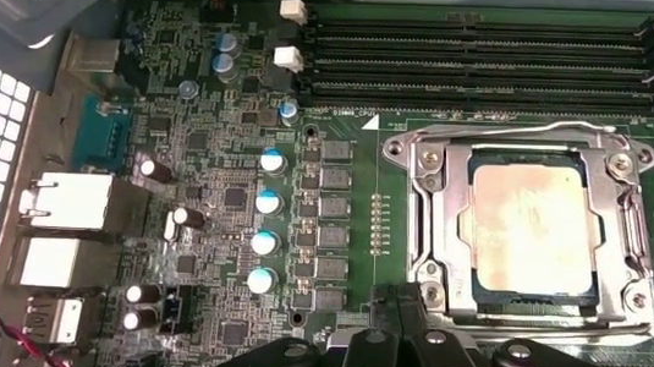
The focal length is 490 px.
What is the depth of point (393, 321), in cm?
12.6
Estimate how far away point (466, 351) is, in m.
0.102
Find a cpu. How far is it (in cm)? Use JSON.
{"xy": [527, 225], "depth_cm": 16.6}
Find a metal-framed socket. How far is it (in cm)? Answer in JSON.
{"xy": [432, 220], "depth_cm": 16.9}
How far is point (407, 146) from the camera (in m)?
0.181
